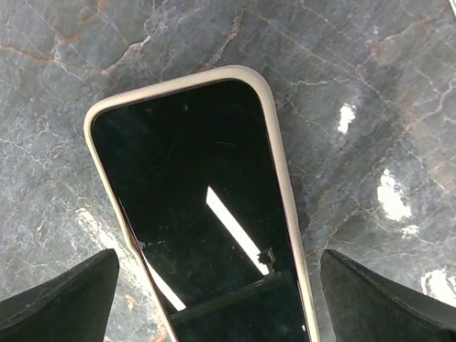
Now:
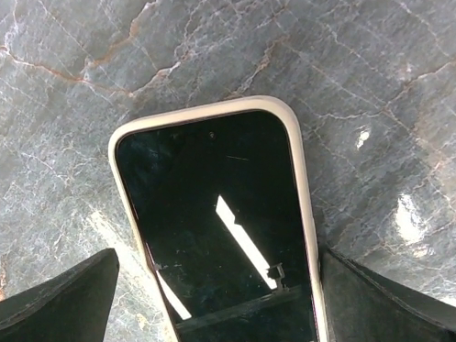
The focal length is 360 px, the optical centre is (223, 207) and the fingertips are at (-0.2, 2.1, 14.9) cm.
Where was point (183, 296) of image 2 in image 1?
[169, 273]
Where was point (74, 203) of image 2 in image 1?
[55, 186]
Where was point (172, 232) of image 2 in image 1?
[154, 209]
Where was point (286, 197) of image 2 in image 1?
[265, 170]
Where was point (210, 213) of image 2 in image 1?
[190, 188]
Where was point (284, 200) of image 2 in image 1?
[263, 172]
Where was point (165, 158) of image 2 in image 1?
[141, 134]
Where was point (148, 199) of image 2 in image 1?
[127, 177]
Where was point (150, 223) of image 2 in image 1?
[131, 201]
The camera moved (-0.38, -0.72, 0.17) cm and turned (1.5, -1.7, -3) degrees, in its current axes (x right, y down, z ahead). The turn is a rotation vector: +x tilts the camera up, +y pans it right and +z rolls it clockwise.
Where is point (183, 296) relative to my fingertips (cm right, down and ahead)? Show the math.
Match in image 1: (169, 273)
Lens distortion: small
Without the rotation = (169, 273) rotated by (-1.5, 1.7, 3) degrees = (176, 280)
Shift in y = 280 - 296 = -16 px
Pixels from centre = 280 - 207 = 73 px
Depth = (focal length * move down - pixels from centre * move ahead) / shift = (360 * (-0.72) - 73 * 0.17) / (-16) = (-259.2 - 12.41) / (-16) = -271.61 / (-16) = 17.0 cm
Right of the camera = (x - centre x) * depth / focal length = (183 - 223) * 17.0 / 360 = -1.9 cm
Down from the camera = (y - centre y) * depth / focal length = (296 - 207) * 17.0 / 360 = 4.2 cm
Offset = (right, down, depth) - fingertips = (-1.9, 4.2, 17.0) - (-0.2, 2.1, 14.9) = (-1.7, 2.1, 2.1) cm
Between the fingers? no
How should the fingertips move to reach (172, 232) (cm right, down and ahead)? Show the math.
Match in image 1: (154, 209)
Lens distortion: small
Without the rotation = (154, 209) rotated by (-1.5, 1.7, 3) degrees = (165, 215)
Shift in y = 215 - 232 = -17 px
Pixels from centre = 215 - 207 = 8 px
Depth = (focal length * move down - pixels from centre * move ahead) / shift = (360 * (-0.72) - 8 * 0.17) / (-17) = (-259.2 - 1.36) / (-17) = -260.56 / (-17) = 15.3 cm
Right of the camera = (x - centre x) * depth / focal length = (172 - 223) * 15.3 / 360 = -2.2 cm
Down from the camera = (y - centre y) * depth / focal length = (232 - 207) * 15.3 / 360 = 1.1 cm
Offset = (right, down, depth) - fingertips = (-2.2, 1.1, 15.3) - (-0.2, 2.1, 14.9) = (-2.0, -1.0, 0.4) cm
Between the fingers? maybe
